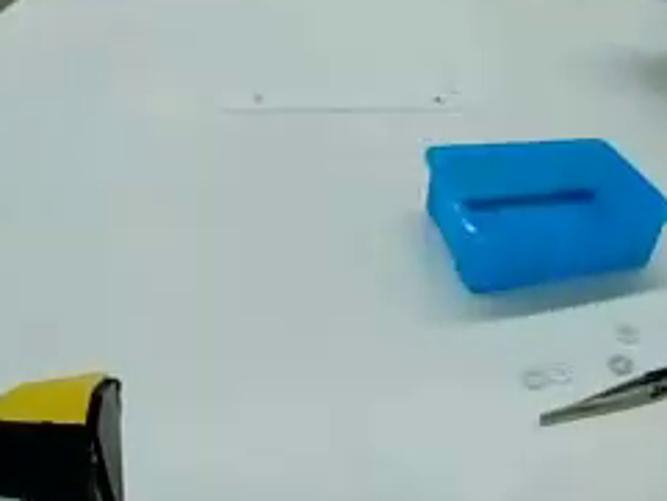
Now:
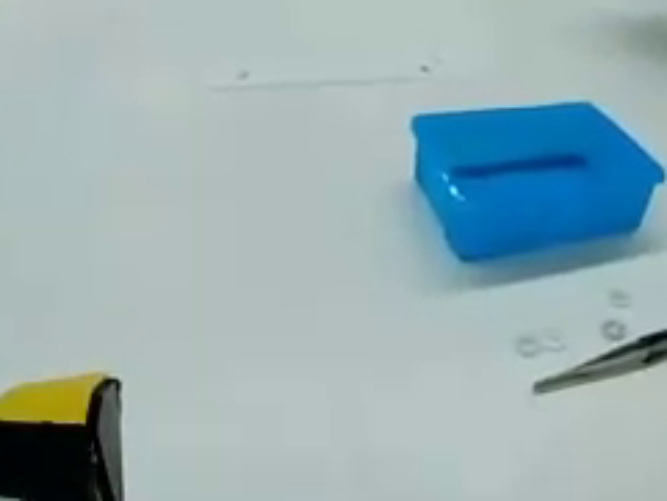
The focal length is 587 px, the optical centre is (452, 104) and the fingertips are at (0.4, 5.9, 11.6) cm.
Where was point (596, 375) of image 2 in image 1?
[602, 408]
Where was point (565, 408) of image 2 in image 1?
[571, 440]
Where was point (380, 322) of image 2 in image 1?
[389, 350]
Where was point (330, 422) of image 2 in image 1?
[336, 446]
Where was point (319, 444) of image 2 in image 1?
[324, 467]
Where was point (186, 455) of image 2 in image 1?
[188, 465]
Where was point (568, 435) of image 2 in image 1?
[572, 467]
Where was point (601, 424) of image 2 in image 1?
[606, 458]
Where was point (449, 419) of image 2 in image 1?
[455, 448]
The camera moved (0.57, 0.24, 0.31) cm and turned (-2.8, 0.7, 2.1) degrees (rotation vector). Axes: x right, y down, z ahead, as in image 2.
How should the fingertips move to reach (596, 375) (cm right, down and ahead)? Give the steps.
In image 1: (602, 408)
Lens distortion: too large to triangulate
Estimated depth ≈ 30.7 cm
Right of the camera ≈ 8.3 cm
Down from the camera ≈ 15.7 cm
Offset = (right, down, depth) - fingertips = (8.3, 15.7, 30.7) - (0.4, 5.9, 11.6) = (7.9, 9.8, 19.1) cm
Between the fingers? no
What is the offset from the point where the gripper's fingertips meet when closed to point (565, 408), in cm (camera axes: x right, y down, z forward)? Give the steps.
In image 1: (571, 440)
Lens distortion: too large to triangulate
Estimated depth ≈ 28.5 cm
Right of the camera ≈ 6.2 cm
Down from the camera ≈ 16.5 cm
Offset = (right, down, depth) - fingertips = (6.2, 16.5, 28.5) - (0.4, 5.9, 11.6) = (5.8, 10.6, 16.9) cm
Between the fingers? no
